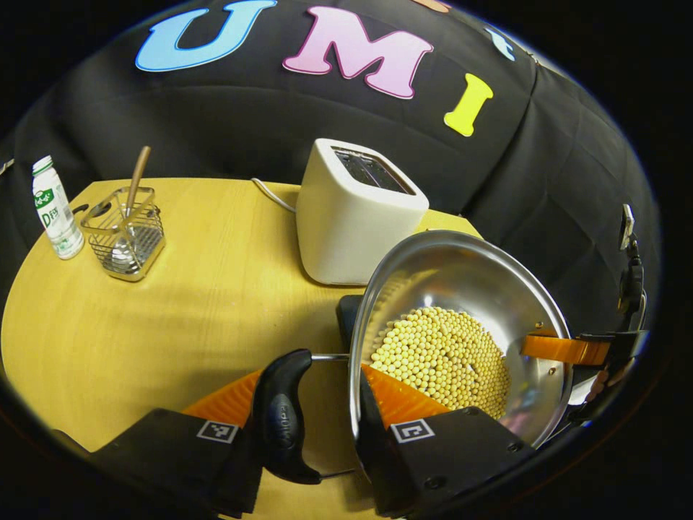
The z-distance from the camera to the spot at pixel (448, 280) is 23.2 centimeters.
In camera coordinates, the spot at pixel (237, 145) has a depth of 47.3 centimeters.
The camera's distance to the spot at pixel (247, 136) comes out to 46.4 centimeters.
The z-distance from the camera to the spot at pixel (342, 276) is 30.7 centimeters.
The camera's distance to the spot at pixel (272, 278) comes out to 30.6 centimeters.
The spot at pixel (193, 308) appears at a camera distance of 22.7 centimeters.
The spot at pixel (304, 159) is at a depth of 57.1 centimeters.
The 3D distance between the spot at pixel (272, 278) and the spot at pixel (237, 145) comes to 42.7 centimeters.
